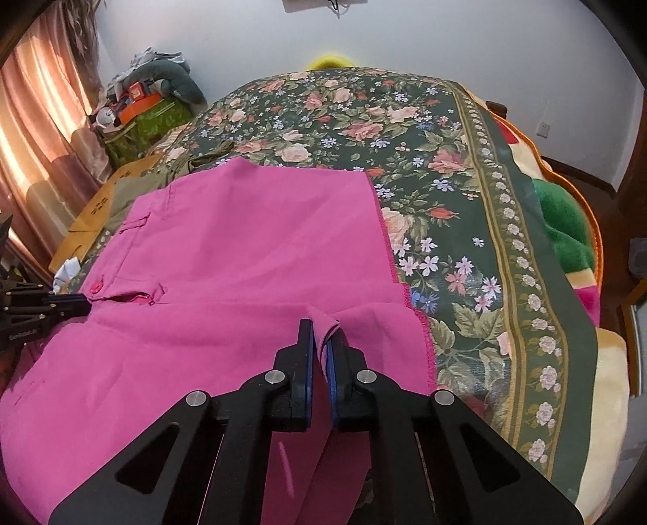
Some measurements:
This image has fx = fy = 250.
the spot at (140, 282) depth value (centimeters): 17.7
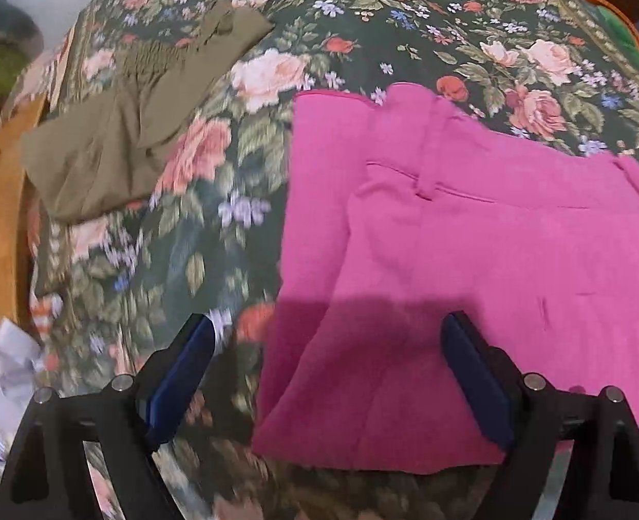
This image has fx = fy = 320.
the spot at (367, 150) depth value (centimeters): 13.7
